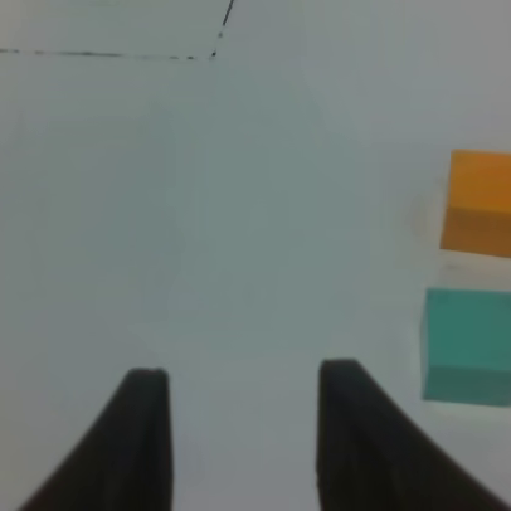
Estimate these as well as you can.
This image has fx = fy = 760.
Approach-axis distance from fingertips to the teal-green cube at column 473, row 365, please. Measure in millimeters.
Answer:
184 mm
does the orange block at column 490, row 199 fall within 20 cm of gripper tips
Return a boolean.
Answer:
false
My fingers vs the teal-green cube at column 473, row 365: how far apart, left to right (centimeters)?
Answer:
right: 11.9 cm
